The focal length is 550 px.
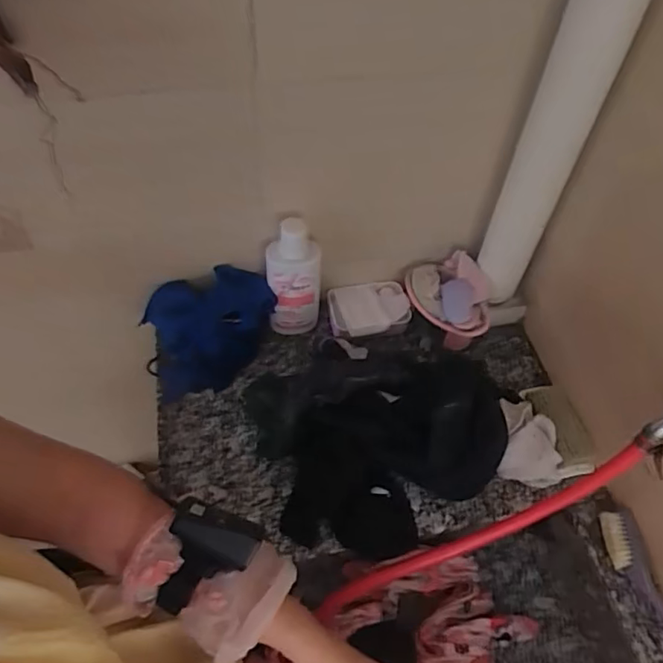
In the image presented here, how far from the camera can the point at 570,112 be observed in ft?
2.311

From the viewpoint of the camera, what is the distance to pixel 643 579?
2.294 ft

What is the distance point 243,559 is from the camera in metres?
0.441

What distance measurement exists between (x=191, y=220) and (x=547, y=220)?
1.678 feet

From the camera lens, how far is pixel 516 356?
89.2 centimetres

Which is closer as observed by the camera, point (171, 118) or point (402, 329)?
point (171, 118)

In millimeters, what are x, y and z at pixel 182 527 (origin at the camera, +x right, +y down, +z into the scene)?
(-117, 154, 437)

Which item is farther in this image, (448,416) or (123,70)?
(448,416)

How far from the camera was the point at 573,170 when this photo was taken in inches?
29.86

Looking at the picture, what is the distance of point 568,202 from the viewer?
79.2cm

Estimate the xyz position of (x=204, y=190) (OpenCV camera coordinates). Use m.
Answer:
(-0.159, -0.177, 0.697)

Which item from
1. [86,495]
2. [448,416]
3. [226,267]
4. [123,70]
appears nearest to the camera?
[86,495]

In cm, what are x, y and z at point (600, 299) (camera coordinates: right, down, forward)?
(41.1, -4.8, 84.9)

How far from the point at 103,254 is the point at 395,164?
416 mm

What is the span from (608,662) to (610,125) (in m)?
0.709

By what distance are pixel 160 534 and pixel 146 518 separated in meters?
0.019

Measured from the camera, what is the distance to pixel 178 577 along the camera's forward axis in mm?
447

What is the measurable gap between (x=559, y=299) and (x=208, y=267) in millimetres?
544

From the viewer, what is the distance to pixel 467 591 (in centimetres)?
79.4

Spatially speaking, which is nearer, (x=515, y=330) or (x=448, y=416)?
(x=448, y=416)

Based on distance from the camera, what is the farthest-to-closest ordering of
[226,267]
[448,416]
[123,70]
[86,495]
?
[226,267], [448,416], [123,70], [86,495]

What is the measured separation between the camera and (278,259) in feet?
2.503

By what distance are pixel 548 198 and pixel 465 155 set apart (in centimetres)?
14.2
